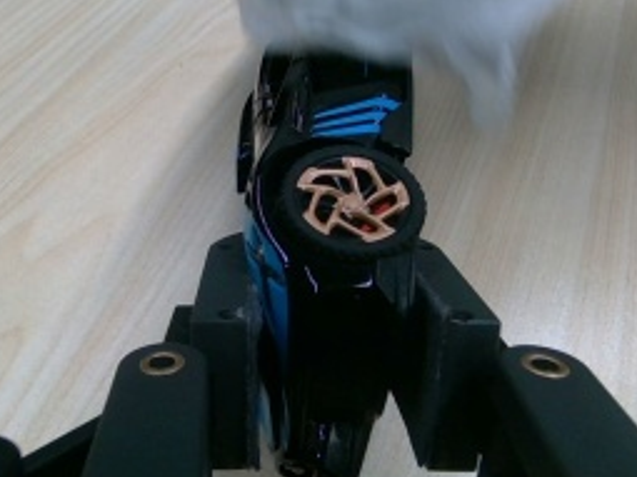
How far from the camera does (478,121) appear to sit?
0.190 meters

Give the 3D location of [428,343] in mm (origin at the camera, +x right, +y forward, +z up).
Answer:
(15, 76, -15)

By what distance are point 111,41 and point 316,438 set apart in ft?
0.616

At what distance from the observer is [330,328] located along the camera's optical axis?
79mm

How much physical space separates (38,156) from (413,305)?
0.476 feet

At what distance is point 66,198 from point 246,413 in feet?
0.389

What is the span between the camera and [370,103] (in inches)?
3.71

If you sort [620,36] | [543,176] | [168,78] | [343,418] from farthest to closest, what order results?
1. [620,36]
2. [168,78]
3. [543,176]
4. [343,418]

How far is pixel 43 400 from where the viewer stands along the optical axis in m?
0.126

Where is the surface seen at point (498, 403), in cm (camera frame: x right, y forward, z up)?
(2.3, 7.1, -2.1)

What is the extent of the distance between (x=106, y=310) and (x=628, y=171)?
164mm

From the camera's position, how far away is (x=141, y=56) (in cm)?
20.5

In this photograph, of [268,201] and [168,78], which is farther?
[168,78]

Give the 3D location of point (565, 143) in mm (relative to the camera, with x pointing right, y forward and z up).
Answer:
(81, 185, 31)

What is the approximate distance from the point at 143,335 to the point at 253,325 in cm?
7.2

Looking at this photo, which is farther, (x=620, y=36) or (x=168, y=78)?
(x=620, y=36)

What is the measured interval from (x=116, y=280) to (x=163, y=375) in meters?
0.089

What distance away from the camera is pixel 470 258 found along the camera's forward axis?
157 millimetres

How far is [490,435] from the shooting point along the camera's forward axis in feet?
0.249

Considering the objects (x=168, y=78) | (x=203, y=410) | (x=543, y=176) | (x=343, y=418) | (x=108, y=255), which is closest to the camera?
(x=203, y=410)

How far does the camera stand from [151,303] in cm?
14.3

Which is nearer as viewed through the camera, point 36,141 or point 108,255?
point 108,255

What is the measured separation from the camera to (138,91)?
19.3 centimetres
